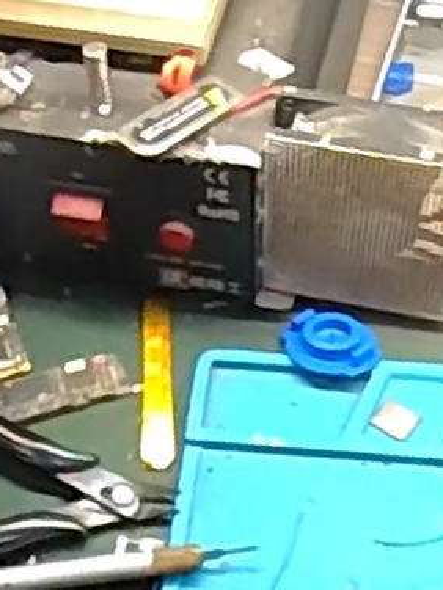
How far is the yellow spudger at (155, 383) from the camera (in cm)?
42.6
